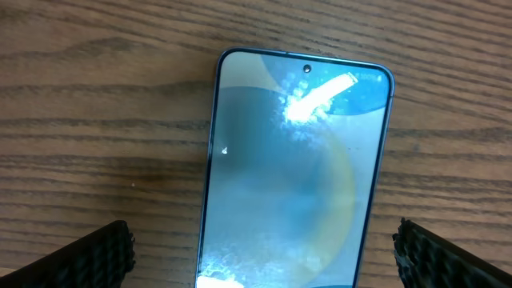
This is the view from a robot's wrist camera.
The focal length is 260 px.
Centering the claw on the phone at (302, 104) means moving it 2.0 cm to the right and 3.9 cm up.
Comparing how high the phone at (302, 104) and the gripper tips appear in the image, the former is higher.
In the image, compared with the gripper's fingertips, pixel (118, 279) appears lower.
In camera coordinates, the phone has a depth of 11.0 cm.
